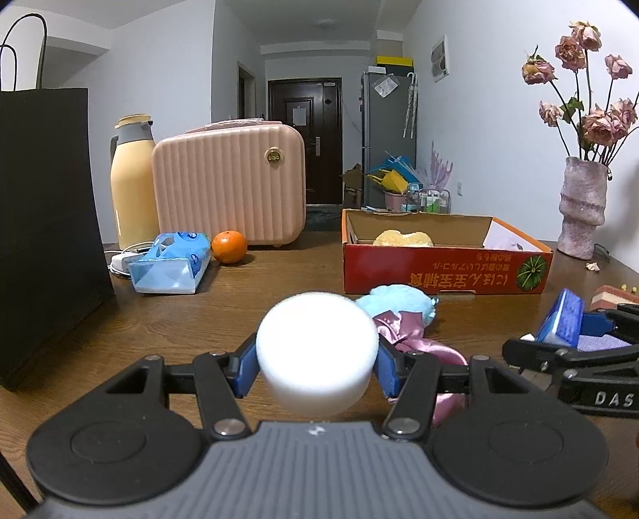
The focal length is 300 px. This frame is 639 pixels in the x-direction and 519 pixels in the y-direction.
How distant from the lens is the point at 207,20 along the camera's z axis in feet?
6.527

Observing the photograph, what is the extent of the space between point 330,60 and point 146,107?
300.8cm

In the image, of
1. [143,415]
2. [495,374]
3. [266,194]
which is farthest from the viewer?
[266,194]

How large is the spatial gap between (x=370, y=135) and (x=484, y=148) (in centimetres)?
161.1

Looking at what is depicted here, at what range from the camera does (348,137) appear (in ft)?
14.641

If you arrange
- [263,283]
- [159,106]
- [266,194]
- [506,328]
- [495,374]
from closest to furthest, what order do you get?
[495,374] < [506,328] < [263,283] < [266,194] < [159,106]

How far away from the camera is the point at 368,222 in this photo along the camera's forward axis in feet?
1.922

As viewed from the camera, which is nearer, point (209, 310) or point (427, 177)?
point (209, 310)

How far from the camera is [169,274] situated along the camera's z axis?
0.387m

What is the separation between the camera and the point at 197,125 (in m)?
2.418

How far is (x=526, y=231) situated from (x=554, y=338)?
4.015 ft

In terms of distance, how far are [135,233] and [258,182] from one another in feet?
1.030

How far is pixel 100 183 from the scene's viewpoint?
8.631 ft

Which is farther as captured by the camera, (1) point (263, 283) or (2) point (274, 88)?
(2) point (274, 88)

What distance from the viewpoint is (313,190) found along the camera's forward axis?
190.03 inches

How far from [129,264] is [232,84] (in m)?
3.259

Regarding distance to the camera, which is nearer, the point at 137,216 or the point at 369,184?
the point at 137,216

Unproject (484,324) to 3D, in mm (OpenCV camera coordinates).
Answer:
(201, 70, 316)

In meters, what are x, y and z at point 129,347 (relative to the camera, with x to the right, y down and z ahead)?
(-0.213, 0.091, 0.280)

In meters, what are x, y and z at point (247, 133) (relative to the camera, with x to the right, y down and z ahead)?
(-0.125, -0.238, 0.487)

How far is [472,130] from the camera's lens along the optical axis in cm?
152.0

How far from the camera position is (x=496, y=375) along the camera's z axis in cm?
8.4

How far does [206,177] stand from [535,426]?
0.574 m
